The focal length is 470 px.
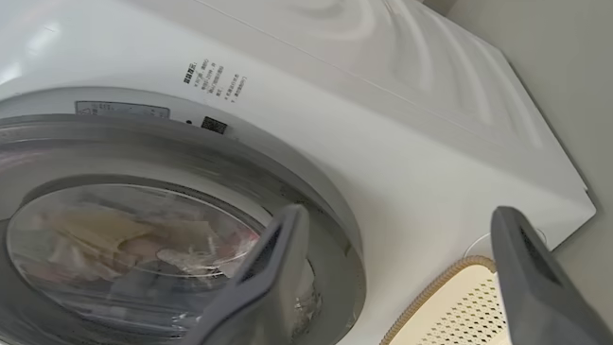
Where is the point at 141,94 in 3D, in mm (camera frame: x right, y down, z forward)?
(-136, -65, 419)

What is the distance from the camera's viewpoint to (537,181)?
487 millimetres

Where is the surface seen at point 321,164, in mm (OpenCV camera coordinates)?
(15, -7, 464)

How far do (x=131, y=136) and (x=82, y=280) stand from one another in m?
0.33

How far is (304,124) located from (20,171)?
0.25 meters

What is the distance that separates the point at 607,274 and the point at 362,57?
0.38 metres

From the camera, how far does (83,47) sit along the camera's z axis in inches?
15.54

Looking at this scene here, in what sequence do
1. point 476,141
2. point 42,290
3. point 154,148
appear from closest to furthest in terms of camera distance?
point 154,148 < point 476,141 < point 42,290

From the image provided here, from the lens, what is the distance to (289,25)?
0.47 m

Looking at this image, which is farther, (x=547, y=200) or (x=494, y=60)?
(x=494, y=60)

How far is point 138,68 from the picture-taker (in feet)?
1.33

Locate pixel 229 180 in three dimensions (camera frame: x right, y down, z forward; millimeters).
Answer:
(-66, 7, 425)

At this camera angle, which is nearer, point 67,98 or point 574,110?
point 67,98

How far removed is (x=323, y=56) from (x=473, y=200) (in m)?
0.22

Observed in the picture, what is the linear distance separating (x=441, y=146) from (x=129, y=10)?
28.9 cm

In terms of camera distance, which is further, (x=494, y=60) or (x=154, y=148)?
(x=494, y=60)

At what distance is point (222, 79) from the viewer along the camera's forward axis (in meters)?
0.41

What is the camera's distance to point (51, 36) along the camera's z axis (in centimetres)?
38.9

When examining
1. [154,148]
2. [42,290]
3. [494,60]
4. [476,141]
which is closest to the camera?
[154,148]

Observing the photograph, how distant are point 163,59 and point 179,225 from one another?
0.783 feet

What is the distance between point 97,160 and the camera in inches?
16.76

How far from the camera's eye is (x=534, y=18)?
0.81 meters

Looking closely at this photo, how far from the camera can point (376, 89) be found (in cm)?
46.2
